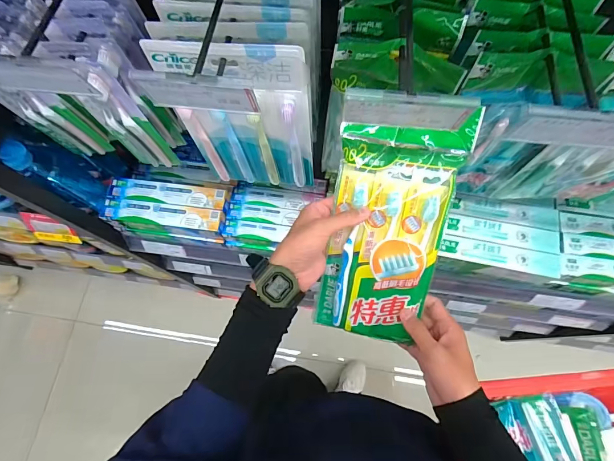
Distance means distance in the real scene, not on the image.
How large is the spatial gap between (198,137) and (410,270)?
319 mm

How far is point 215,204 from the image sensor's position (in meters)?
0.65

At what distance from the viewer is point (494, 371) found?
1390 millimetres

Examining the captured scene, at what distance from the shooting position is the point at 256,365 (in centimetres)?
37.1

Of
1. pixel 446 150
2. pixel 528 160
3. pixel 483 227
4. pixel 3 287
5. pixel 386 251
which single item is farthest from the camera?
pixel 3 287

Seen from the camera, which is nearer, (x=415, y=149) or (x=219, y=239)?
(x=415, y=149)

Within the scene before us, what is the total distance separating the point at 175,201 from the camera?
66.0 cm

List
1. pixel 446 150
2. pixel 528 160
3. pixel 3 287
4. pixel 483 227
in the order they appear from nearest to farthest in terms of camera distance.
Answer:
pixel 446 150 → pixel 528 160 → pixel 483 227 → pixel 3 287

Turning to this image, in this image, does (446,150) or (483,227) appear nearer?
(446,150)

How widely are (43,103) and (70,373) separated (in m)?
1.37

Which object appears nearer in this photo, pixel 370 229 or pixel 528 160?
pixel 370 229

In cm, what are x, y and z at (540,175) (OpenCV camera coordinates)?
(33.2, -7.8, 48.9)

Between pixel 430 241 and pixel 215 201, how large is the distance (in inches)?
16.45

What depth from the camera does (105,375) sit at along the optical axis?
146.1 centimetres

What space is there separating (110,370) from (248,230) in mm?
1254

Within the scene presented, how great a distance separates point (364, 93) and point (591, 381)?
526 mm

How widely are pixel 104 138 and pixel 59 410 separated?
1.34m

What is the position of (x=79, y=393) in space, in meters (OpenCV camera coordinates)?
(-0.923, 0.661, 1.394)

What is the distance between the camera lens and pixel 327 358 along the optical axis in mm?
1349

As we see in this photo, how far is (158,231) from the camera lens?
2.268 feet

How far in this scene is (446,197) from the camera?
0.37 m

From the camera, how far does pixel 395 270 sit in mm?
394

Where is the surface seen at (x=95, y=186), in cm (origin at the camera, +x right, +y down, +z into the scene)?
(-40.6, -8.5, 65.9)
